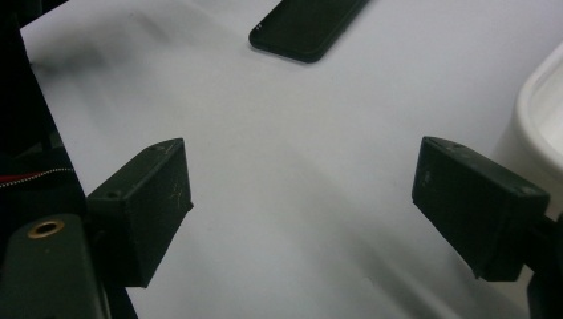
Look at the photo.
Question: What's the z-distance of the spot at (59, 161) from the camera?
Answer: It's about 25.0 centimetres away.

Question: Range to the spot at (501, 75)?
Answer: The depth is 18.6 centimetres.

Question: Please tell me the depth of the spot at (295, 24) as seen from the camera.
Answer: Its depth is about 26.5 centimetres.

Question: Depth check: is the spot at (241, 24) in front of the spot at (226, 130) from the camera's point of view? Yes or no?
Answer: No

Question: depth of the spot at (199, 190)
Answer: 19.1 centimetres or so.

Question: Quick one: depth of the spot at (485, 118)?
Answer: Roughly 17.2 centimetres from the viewpoint.

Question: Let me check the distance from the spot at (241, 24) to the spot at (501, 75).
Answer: About 23.0 centimetres.

